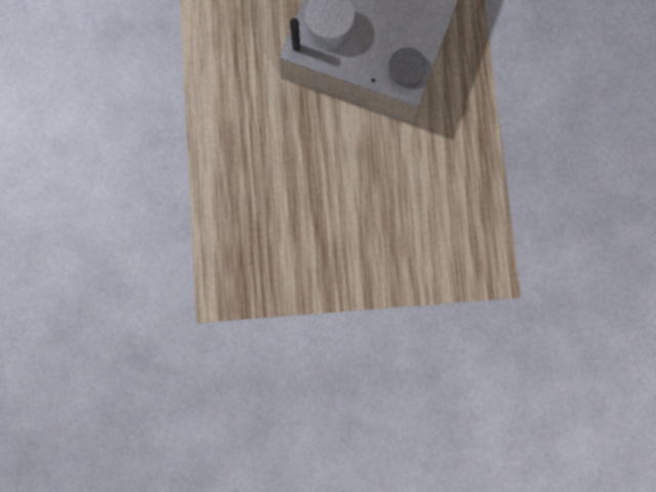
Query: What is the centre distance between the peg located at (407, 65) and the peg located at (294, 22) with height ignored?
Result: ~11.8 cm.
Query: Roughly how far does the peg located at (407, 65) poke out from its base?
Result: ~0.9 cm.
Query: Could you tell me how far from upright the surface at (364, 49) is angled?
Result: ~90°.
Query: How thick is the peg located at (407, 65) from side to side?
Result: ~4.0 cm.
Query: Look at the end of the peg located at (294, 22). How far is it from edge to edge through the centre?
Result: ~0.9 cm.
